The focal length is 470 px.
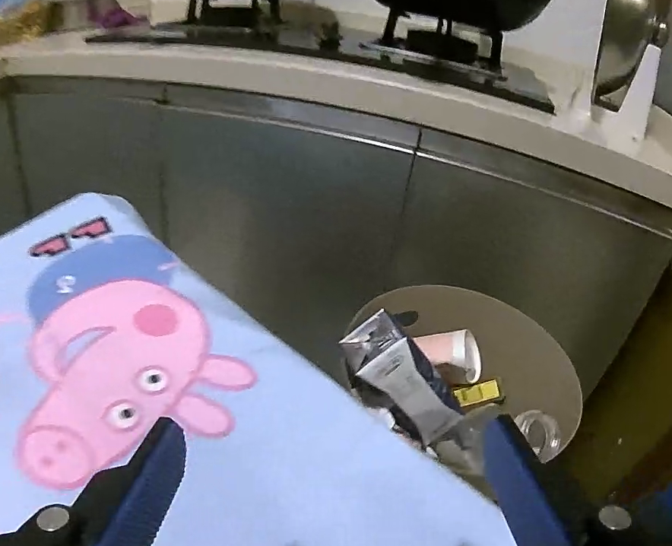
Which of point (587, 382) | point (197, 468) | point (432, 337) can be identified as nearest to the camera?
point (197, 468)

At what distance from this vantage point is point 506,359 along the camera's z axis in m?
0.450

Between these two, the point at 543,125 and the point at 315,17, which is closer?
the point at 543,125

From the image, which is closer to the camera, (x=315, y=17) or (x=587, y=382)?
(x=587, y=382)

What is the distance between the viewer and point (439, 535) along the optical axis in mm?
229

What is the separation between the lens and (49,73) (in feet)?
2.111

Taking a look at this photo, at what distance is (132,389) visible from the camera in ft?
0.907

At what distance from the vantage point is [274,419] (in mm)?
276

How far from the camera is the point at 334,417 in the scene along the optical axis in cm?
28.1

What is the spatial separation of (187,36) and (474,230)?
538 millimetres

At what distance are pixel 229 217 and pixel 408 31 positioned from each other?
435 mm

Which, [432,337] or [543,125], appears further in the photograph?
[543,125]

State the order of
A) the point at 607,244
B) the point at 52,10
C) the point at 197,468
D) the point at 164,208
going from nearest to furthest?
the point at 197,468
the point at 607,244
the point at 164,208
the point at 52,10

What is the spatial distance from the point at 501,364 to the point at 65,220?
463 millimetres

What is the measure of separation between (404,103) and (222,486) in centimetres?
44.8

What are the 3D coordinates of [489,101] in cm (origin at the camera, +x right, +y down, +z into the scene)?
(18.4, -20.8, 51.5)

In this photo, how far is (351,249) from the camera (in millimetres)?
657

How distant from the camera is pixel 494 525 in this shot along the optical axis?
0.769 ft

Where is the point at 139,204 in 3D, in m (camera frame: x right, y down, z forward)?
(-0.334, -0.120, 0.740)

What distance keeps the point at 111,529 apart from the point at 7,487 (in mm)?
214

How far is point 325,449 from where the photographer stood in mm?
264

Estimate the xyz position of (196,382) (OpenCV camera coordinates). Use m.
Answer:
(-0.091, 0.071, 0.290)

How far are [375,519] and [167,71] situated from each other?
60.9 cm
